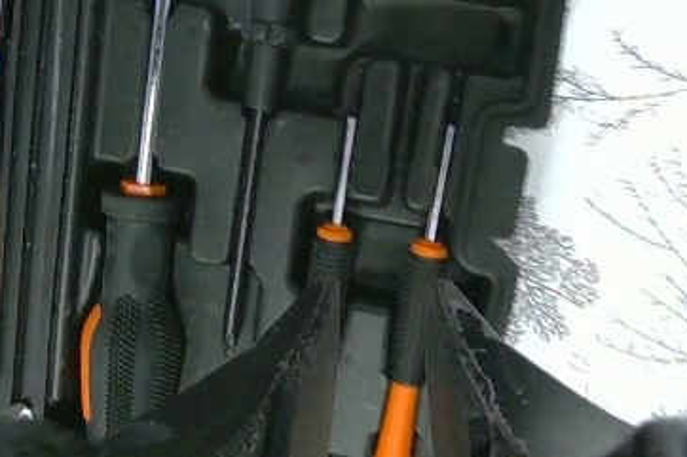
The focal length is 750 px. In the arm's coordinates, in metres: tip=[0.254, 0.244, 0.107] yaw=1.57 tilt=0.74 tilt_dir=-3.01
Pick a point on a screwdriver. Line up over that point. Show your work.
Screwdriver: pixel (395, 427)
Spot straight below the gripper: (415, 229)
Gap right in the image: about -0.005 m
Gap up in the image: about -0.063 m
Image right, in the arm's axes = (cos(yaw), sin(yaw)) = (cos(1.57), sin(1.57)) = (0.001, 1.000)
Image up, in the arm's axes = (-sin(yaw), cos(yaw)) = (-1.000, 0.001)
Move = gap right * image right + gap up * image up = -0.005 * (0.001, 1.000) + (-0.063) * (-1.000, 0.001) = (0.063, -0.005) m
New position = tip + move = (0.254, 0.244) + (0.063, -0.005) = (0.317, 0.239) m
Length of the move = sqrt(0.063^2 + (-0.005)^2) = 0.063 m
Lined up to begin with (within 0.02 m)? 0.063 >= 0.02, so no
